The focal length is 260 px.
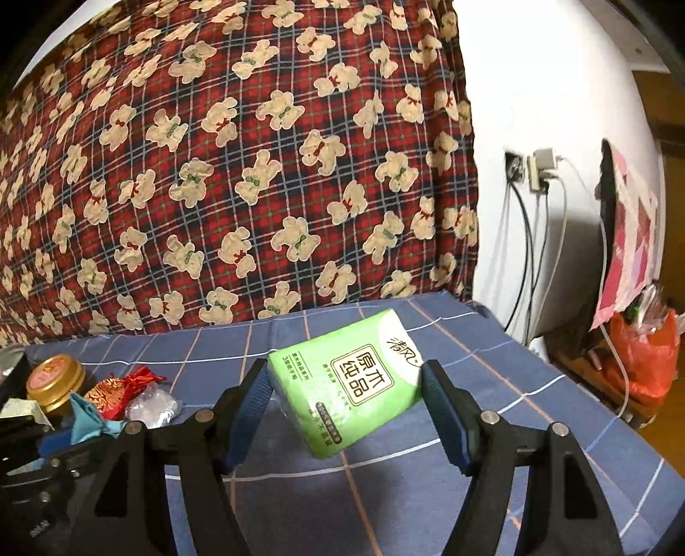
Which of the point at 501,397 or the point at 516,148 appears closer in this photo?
the point at 501,397

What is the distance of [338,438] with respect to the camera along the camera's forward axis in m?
0.09

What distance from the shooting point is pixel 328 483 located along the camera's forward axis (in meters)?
0.15

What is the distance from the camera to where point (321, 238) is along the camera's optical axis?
406 millimetres

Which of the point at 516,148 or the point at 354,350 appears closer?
the point at 354,350

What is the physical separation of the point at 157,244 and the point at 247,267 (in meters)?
0.16

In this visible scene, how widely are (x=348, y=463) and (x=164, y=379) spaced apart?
224mm

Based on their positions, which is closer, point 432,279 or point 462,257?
point 462,257

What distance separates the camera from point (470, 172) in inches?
15.56

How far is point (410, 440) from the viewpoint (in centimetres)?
18.8

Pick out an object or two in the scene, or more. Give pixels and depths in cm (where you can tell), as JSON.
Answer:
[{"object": "orange bag", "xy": [642, 355]}, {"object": "green tissue pack", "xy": [351, 380], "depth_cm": 10.5}, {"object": "pouch", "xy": [114, 393]}, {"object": "teal cloth", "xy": [88, 417]}]

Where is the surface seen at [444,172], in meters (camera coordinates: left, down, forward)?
(-0.170, -0.211, 0.396)

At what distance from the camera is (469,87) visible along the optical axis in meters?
0.38

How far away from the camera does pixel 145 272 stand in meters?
0.34

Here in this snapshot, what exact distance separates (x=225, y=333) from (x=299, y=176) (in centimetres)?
26.6

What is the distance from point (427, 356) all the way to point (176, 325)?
0.41 m

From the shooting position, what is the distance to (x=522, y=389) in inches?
8.48

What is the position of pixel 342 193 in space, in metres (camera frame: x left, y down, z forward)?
(0.004, -0.157, 0.386)
